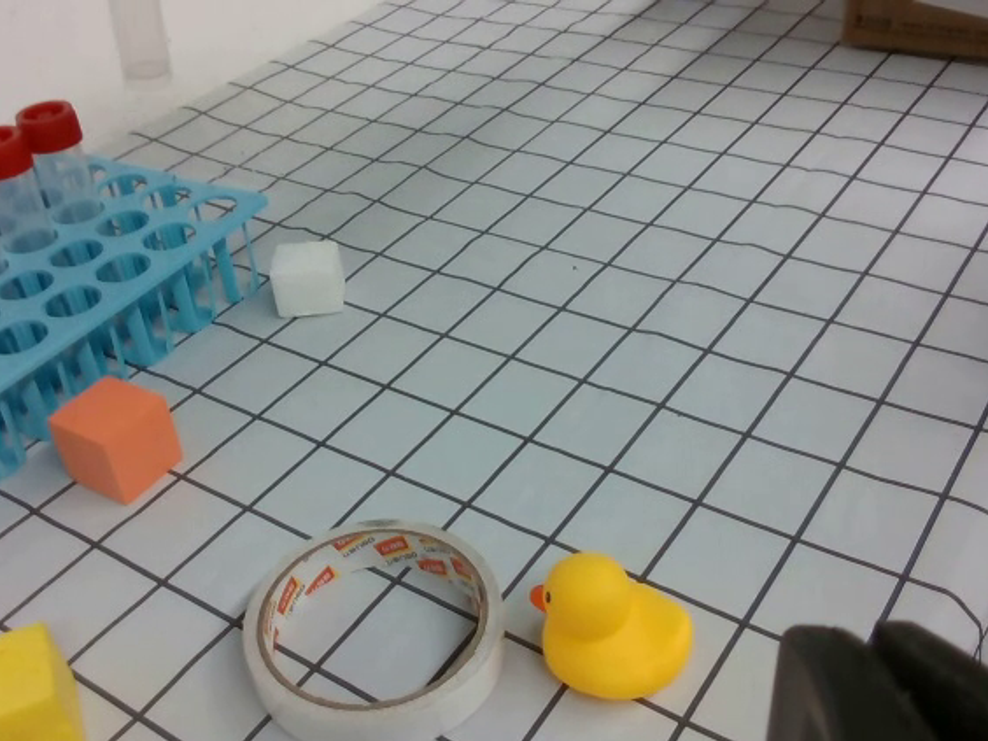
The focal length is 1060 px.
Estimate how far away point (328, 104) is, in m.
0.828
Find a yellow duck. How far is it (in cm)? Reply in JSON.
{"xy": [615, 638], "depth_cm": 35.8}
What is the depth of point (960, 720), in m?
0.092
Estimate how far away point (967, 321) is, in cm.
52.0
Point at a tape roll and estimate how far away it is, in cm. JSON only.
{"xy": [405, 722], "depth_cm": 34.8}
